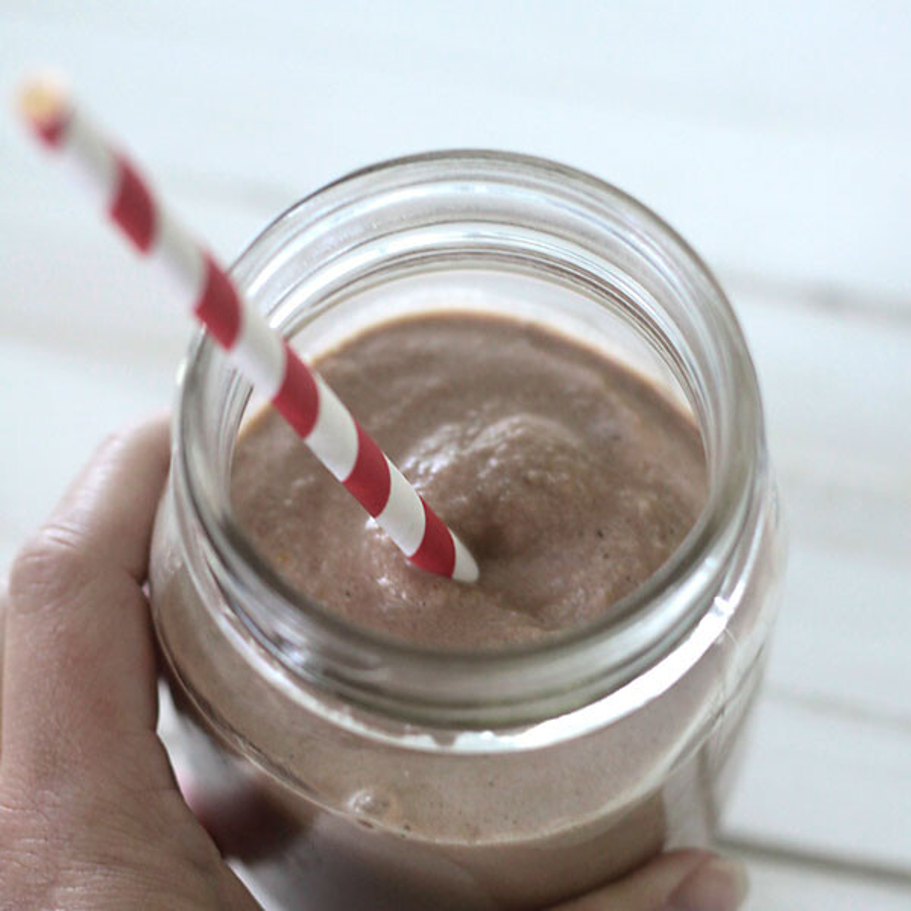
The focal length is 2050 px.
Tell me how wide the jar rim is.
Answer:
roughly 3.1 inches
Length of the straight line joining the jar rim seen at (542,661) and the paper straw seen at (248,339)?
Answer:
roughly 2.3 inches
